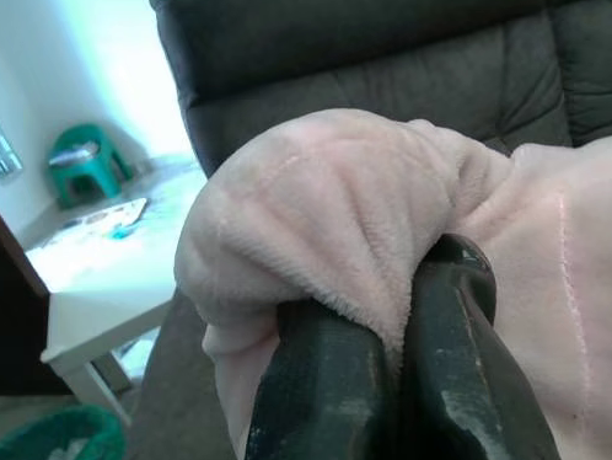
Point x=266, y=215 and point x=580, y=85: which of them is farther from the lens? Point x=580, y=85.
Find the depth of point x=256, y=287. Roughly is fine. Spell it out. Three inches.
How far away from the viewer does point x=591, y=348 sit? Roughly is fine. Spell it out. Three inches.
